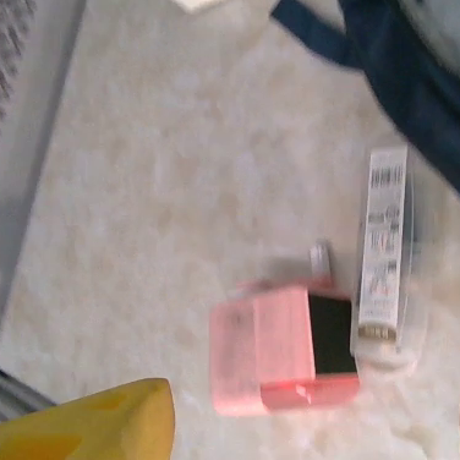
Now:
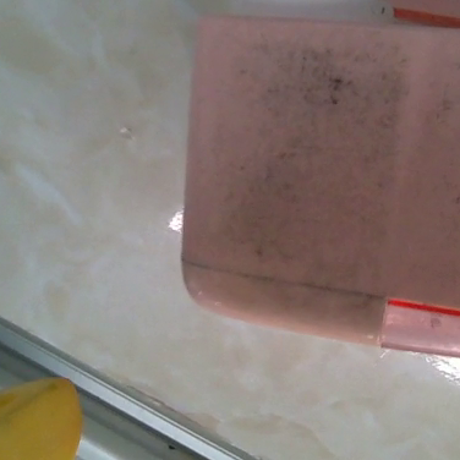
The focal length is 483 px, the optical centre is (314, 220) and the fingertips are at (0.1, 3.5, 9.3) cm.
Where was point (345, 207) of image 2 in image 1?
[245, 355]
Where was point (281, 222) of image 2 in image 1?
[231, 365]
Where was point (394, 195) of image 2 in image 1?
[256, 347]
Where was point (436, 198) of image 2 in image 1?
[266, 345]
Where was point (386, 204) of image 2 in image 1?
[255, 351]
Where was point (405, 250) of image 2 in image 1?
[262, 364]
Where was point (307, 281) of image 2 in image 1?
[239, 384]
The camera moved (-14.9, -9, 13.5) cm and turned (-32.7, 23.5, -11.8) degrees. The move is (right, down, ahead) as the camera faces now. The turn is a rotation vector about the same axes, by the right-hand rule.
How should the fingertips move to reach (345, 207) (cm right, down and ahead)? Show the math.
Match in image 1: (245, 355)
Lens distortion: small
Corrected for the turn = (245, 355) rotated by (32.7, -23.5, 11.8) degrees = (8, 23)
Parallax in x = 8 - 345 = -337 px
Pixels from centre = 8 - 314 = -306 px
Depth = (focal length * move right - pixels from centre * move ahead) / parallax = (483 * (-14.9) - (-306) * 13.5) / (-337) = (-7196.7 - (-4131)) / (-337) = -3065.7 / (-337) = 9.1 cm
Right of the camera = (x - centre x) * depth / focal length = (345 - 314) * 9.1 / 483 = 0.6 cm
Down from the camera = (y - centre y) * depth / focal length = (207 - 220) * 9.1 / 483 = -0.2 cm
Offset = (right, down, depth) - fingertips = (0.6, -0.2, 9.1) - (0.1, 3.5, 9.3) = (0.5, -3.7, -0.2) cm
If I closed now, would that point be between the fingertips? no
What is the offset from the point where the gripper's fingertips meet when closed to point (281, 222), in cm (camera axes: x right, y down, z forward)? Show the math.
Match in image 1: (231, 365)
Lens distortion: small
Corrected for the turn = (231, 365) rotated by (32.7, -23.5, 11.8) degrees = (-12, 31)
Parallax in x = -12 - 281 = -293 px
Pixels from centre = -12 - 314 = -326 px
Depth = (focal length * move right - pixels from centre * move ahead) / parallax = (483 * (-14.9) - (-326) * 13.5) / (-293) = (-7196.7 - (-4401)) / (-293) = -2795.7 / (-293) = 9.5 cm
Right of the camera = (x - centre x) * depth / focal length = (281 - 314) * 9.5 / 483 = -0.6 cm
Down from the camera = (y - centre y) * depth / focal length = (222 - 220) * 9.5 / 483 = 0.0 cm
Offset = (right, down, depth) - fingertips = (-0.6, 0.0, 9.5) - (0.1, 3.5, 9.3) = (-0.7, -3.5, 0.2) cm
If I closed now, would that point be between the fingertips? no
